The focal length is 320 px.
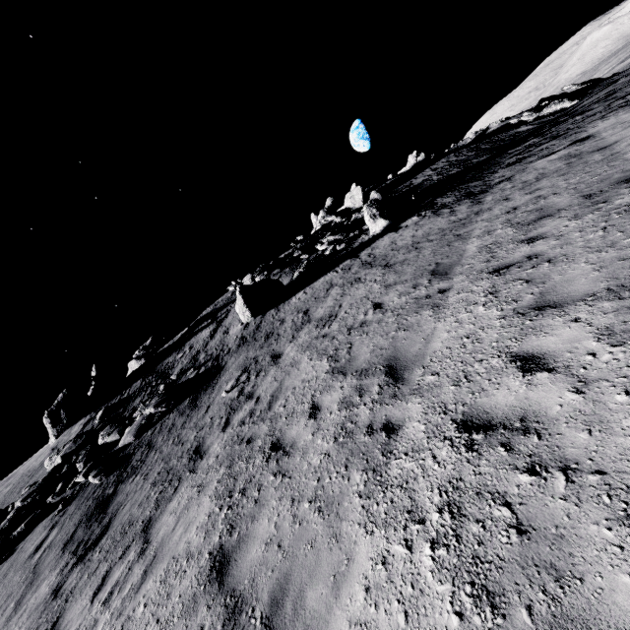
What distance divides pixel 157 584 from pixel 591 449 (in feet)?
21.1

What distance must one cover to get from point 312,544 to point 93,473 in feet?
40.9

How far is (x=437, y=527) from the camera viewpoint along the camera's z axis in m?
2.86

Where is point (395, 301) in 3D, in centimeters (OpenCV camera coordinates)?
(226, -37, 888)

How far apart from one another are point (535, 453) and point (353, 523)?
2100 millimetres

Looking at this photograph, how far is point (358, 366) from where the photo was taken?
6.93 meters

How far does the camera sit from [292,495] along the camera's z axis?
4.78 metres

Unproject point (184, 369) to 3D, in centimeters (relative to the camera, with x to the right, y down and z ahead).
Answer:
(-717, 301, 1733)

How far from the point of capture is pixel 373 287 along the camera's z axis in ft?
36.5

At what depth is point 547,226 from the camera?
6.64 metres

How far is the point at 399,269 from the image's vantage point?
36.4ft

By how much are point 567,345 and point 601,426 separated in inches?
49.0

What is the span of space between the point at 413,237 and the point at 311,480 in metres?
11.9

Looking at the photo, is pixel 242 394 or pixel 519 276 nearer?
pixel 519 276

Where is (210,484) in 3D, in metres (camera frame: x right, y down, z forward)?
(-2.30, 3.72, 6.90)

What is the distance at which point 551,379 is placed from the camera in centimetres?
332

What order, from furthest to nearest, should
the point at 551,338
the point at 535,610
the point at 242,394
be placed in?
1. the point at 242,394
2. the point at 551,338
3. the point at 535,610

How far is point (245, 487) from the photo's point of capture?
5.84 meters

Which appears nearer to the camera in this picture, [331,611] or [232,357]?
[331,611]

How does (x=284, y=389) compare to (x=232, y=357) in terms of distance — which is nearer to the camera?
(x=284, y=389)

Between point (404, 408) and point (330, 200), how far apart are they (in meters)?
45.3

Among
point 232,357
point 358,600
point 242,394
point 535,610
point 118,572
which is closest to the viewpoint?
point 535,610

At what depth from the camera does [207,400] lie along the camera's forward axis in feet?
40.9
